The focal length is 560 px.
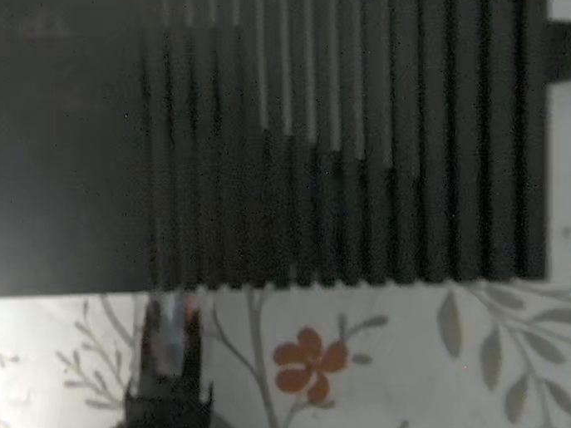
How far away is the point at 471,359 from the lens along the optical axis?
11.2 centimetres

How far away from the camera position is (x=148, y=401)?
8.3 centimetres

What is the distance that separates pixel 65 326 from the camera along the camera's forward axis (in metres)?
0.099

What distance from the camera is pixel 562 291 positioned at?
0.112 metres

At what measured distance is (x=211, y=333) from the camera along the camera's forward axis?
0.104m

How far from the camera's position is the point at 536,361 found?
0.114 m

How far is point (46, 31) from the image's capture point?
0.064 meters

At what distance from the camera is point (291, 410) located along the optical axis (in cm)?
10.9
